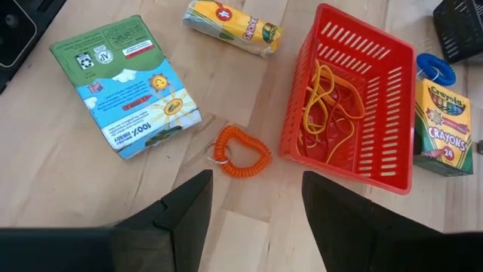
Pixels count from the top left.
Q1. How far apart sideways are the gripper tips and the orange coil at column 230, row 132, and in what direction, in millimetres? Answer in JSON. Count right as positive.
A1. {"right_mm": -18}

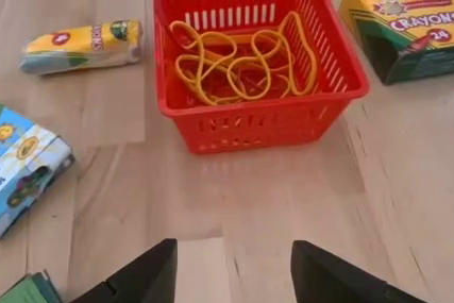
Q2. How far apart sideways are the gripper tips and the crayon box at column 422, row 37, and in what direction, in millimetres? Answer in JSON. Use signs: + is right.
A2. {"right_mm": 144}

